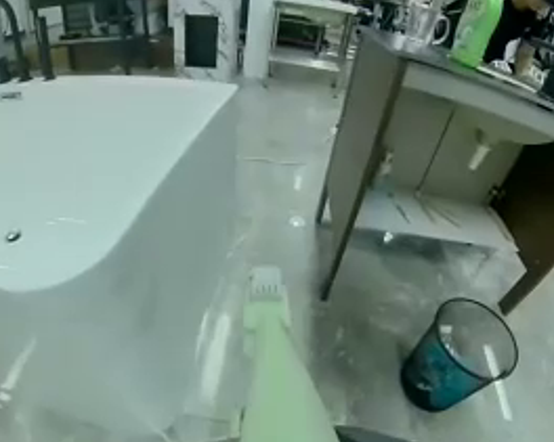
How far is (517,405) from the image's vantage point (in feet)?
2.449

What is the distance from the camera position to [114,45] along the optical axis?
9.483 feet

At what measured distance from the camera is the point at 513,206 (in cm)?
110.0

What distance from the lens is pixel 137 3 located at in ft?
8.937

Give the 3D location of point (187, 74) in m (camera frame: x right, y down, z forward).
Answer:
(-0.764, -1.273, 2.629)

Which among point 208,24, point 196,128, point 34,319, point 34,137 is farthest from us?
point 208,24

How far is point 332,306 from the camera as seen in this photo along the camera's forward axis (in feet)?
3.257

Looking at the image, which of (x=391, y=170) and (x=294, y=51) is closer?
(x=391, y=170)

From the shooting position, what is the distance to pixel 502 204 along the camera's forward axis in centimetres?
116.5

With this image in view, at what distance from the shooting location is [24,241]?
36.05 inches

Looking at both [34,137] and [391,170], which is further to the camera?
[391,170]

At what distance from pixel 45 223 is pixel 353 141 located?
3.426 feet

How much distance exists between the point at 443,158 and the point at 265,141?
1.076 meters

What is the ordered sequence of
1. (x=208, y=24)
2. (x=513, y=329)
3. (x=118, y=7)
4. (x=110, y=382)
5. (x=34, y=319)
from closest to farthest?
(x=34, y=319)
(x=110, y=382)
(x=513, y=329)
(x=208, y=24)
(x=118, y=7)

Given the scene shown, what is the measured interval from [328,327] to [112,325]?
699 mm

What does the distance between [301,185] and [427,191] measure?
59.6 cm

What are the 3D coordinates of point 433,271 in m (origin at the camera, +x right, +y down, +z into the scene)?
(0.633, 0.193, 1.187)

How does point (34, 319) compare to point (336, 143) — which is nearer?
point (34, 319)

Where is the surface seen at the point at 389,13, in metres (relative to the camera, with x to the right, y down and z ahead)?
(1.203, -2.349, 3.171)

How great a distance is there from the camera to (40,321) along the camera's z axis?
1.034ft

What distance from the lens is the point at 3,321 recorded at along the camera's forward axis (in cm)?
33.4

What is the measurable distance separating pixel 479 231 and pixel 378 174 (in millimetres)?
447

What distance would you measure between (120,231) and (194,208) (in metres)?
0.277
